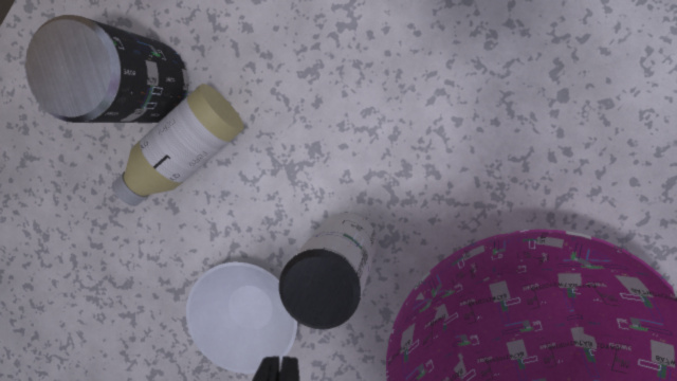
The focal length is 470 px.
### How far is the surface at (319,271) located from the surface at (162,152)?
0.183m

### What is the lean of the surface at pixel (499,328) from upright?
90°

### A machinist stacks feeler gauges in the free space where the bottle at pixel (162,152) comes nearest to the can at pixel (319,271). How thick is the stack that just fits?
0.106m

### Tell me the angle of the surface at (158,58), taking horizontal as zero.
90°

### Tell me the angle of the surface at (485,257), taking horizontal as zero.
52°

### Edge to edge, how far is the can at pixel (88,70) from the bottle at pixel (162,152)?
0.004m

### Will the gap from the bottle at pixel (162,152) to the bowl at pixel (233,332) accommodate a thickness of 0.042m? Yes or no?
yes

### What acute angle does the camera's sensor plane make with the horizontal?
12°

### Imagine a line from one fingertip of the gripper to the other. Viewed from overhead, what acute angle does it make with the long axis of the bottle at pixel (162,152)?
40°

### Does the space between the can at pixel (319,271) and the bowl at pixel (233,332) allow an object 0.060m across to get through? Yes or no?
no

